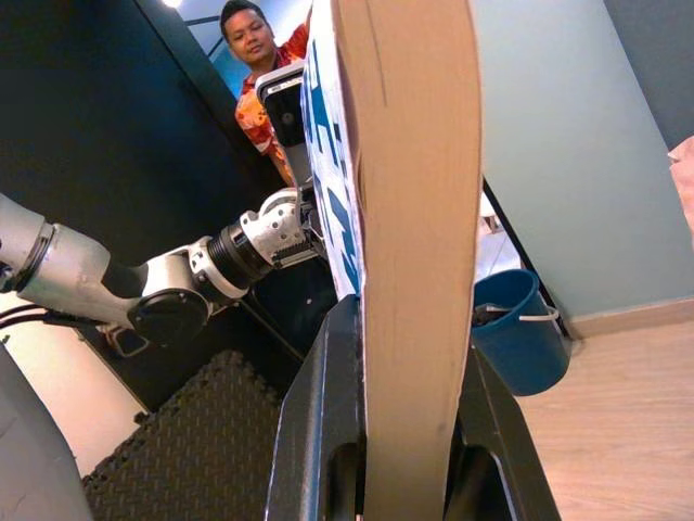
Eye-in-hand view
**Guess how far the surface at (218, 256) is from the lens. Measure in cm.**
37.9 cm

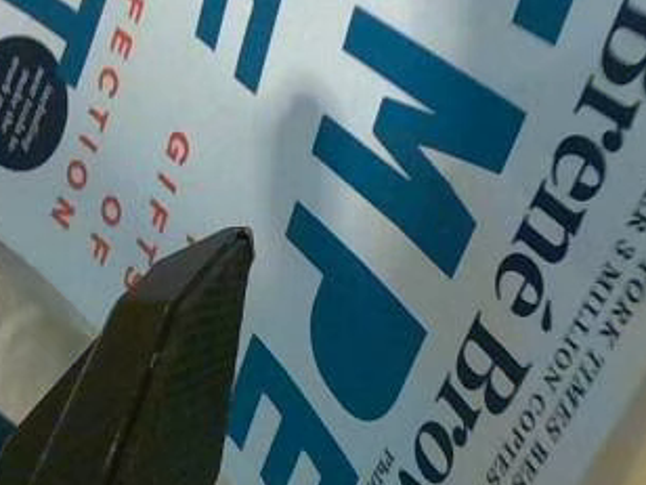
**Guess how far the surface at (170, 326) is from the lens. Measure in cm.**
8.4 cm

